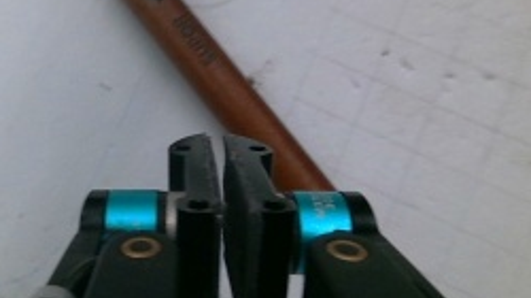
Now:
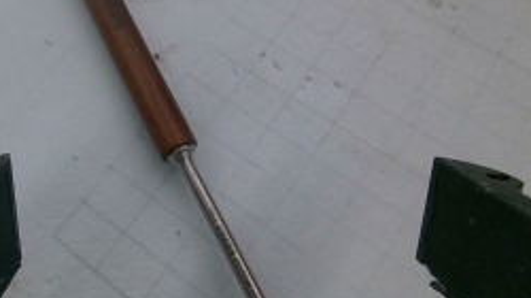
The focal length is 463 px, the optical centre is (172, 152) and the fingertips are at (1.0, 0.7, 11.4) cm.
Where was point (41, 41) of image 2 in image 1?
[95, 86]
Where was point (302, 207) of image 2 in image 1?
[479, 248]
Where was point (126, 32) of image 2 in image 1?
[218, 65]
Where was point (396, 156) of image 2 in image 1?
out of view
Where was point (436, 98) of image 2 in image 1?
out of view
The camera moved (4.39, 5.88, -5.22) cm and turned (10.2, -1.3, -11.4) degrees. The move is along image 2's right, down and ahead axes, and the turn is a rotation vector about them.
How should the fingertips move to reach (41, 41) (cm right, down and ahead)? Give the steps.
Match in image 1: (95, 86)
Lens distortion: small
With the camera's turn undone = (95, 86) rotated by (-10.2, 1.3, 11.4) degrees = (113, 156)
Disparity in y = 156 - 41 = 115 px
Pixels from centre = 156 - 152 = 4 px
Depth = (focal length * move down - pixels from centre * move ahead) / disparity = (463 * 5.88 - 4 * (-5.22)) / 115 = (2722.44 - (-20.88)) / 115 = 2743.32 / 115 = 23.9 cm
Right of the camera = (x - centre x) * depth / focal length = (41 - 172) * 23.9 / 463 = -6.8 cm
Down from the camera = (y - centre y) * depth / focal length = (41 - 152) * 23.9 / 463 = -5.7 cm
From the fingertips = (right, down, depth) - fingertips = (-6.8, -5.7, 23.9) - (1.0, 0.7, 11.4) = (-7.8, -6.4, 12.5) cm
Is that point where the fingertips would close? no
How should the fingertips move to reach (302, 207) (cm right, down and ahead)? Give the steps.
Match in image 1: (479, 248)
Lens distortion: small
With the camera's turn undone = (479, 248) rotated by (-10.2, 1.3, 11.4) degrees = (480, 407)
Disparity in y = 407 - 207 = 200 px
Pixels from centre = 407 - 152 = 255 px
Depth = (focal length * move down - pixels from centre * move ahead) / disparity = (463 * 5.88 - 255 * (-5.22)) / 200 = (2722.44 - (-1331.1)) / 200 = 4053.54 / 200 = 20.3 cm
Right of the camera = (x - centre x) * depth / focal length = (302 - 172) * 20.3 / 463 = 5.7 cm
Down from the camera = (y - centre y) * depth / focal length = (207 - 152) * 20.3 / 463 = 2.4 cm
From the fingertips = (right, down, depth) - fingertips = (5.7, 2.4, 20.3) - (1.0, 0.7, 11.4) = (4.7, 1.7, 8.9) cm
Is that point where the fingertips would close? no
